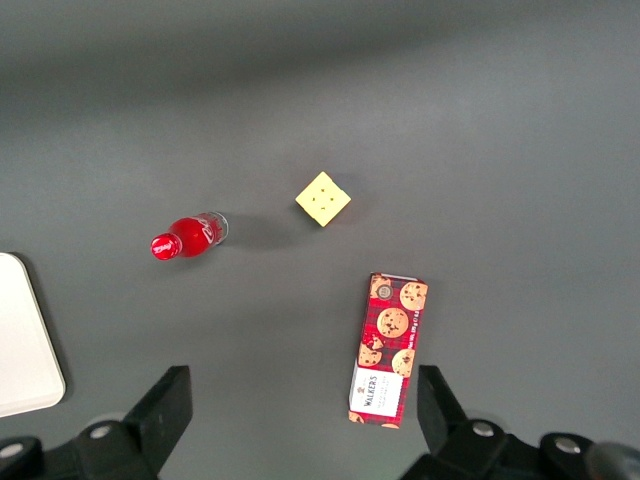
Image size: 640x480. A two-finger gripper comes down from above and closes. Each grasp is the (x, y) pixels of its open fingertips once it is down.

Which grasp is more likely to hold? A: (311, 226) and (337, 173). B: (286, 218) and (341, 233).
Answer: A

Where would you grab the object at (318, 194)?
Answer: [[304, 216], [341, 180]]

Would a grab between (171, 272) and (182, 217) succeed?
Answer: Yes

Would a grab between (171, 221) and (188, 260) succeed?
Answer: Yes

